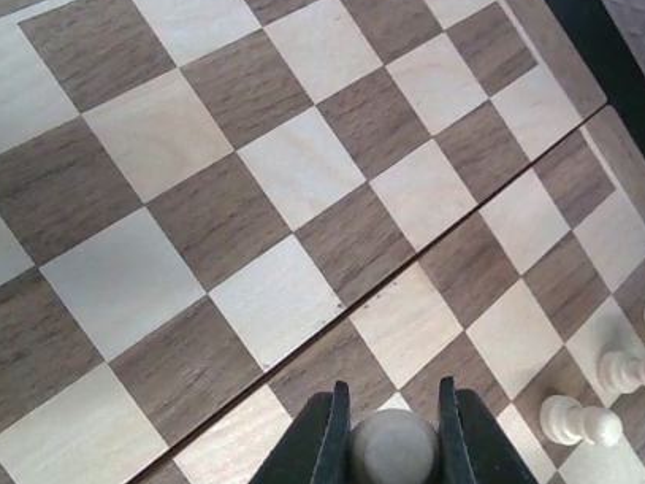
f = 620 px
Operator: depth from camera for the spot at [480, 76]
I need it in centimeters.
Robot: 22.2 cm
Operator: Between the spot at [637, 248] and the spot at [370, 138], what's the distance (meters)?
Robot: 0.119 m
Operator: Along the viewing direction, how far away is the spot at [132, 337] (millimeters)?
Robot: 171 mm
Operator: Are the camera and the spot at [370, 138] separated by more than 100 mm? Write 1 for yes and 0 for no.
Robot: 1
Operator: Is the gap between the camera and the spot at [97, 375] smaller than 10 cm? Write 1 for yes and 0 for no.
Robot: 0
